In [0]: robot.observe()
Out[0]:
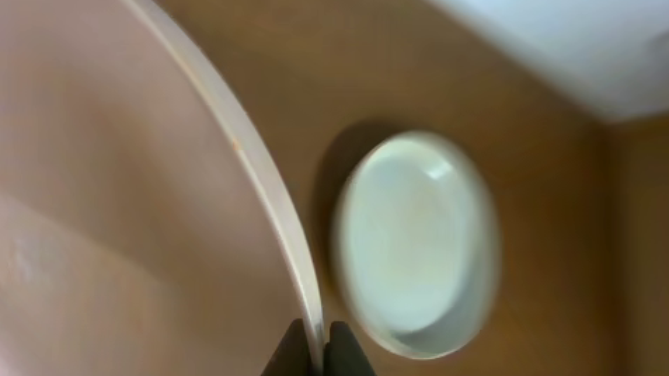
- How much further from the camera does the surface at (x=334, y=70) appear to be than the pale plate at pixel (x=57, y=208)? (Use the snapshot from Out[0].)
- 30.7 centimetres.
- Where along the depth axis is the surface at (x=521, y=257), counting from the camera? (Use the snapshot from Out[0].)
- 59.2 centimetres.
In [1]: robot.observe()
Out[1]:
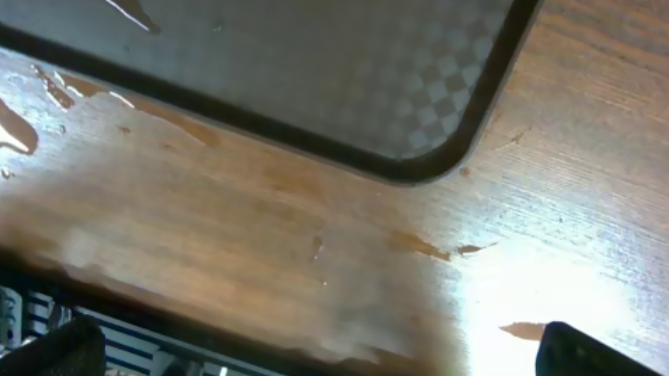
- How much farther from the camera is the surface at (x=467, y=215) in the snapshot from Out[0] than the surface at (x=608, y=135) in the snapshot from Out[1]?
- 18.9 centimetres.
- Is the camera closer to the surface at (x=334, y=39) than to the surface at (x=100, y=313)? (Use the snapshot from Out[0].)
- No.
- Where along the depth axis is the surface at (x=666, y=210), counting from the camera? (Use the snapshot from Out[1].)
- 32.9 centimetres.
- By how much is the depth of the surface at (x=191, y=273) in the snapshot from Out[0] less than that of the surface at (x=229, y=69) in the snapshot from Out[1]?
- 21.0 centimetres.
